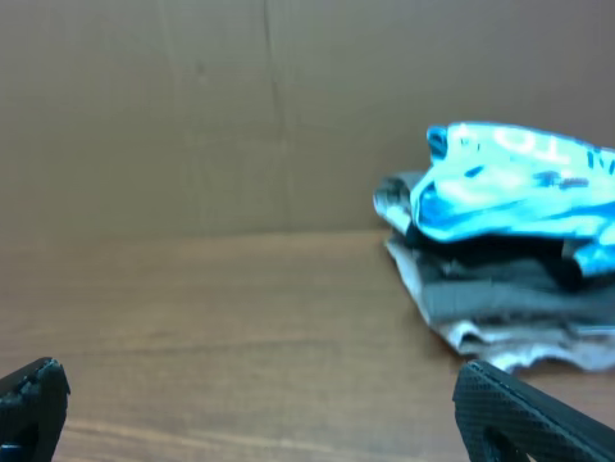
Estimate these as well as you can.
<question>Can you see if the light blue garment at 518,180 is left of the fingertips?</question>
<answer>No.</answer>
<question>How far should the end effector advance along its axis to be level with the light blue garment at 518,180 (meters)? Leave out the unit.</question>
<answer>0.245</answer>
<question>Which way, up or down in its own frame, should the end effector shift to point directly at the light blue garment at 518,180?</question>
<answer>down</answer>
